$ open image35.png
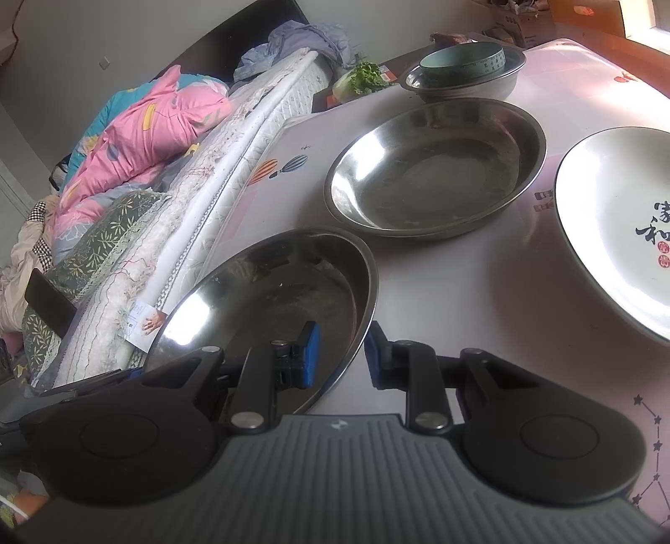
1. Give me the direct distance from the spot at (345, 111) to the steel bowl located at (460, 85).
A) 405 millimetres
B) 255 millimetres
B
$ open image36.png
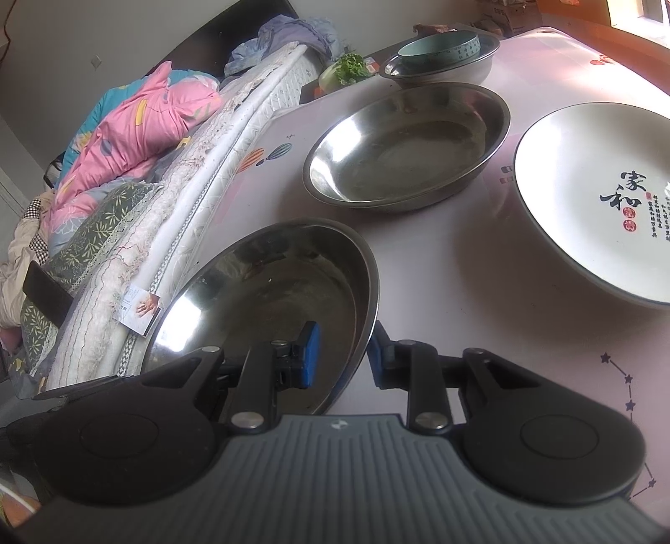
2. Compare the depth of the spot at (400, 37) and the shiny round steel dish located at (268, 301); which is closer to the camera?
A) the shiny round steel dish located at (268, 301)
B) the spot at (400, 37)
A
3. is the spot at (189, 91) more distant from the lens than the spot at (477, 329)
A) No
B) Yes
B
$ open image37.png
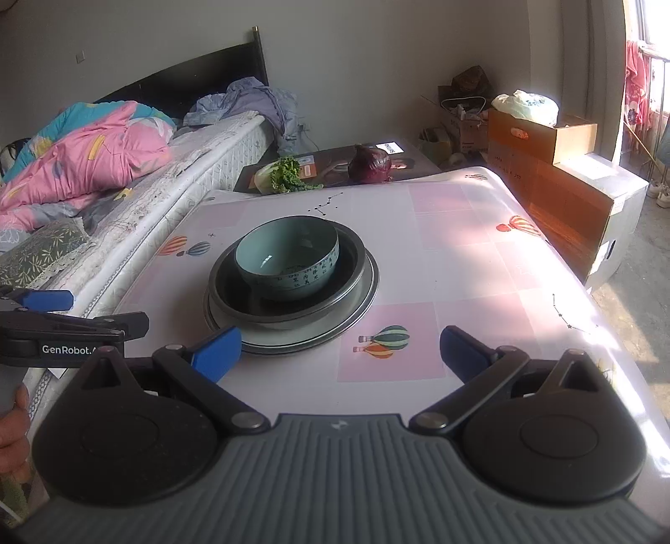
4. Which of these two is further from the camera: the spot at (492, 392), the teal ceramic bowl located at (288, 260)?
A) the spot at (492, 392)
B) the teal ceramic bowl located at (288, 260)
B
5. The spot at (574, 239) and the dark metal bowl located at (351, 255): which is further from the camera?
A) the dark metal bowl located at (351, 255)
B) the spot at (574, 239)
B
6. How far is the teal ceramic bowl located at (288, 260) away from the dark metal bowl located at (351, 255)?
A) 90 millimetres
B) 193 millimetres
A
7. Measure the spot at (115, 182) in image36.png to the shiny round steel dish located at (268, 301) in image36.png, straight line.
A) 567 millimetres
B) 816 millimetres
B
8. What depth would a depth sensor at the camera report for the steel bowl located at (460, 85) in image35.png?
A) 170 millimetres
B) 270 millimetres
B
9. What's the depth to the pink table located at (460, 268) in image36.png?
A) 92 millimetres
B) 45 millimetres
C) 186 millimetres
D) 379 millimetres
C
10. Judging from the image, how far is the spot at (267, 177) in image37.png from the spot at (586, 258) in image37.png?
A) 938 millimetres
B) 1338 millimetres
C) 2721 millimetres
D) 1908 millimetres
A
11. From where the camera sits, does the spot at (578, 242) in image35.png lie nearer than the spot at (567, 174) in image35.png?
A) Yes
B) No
A
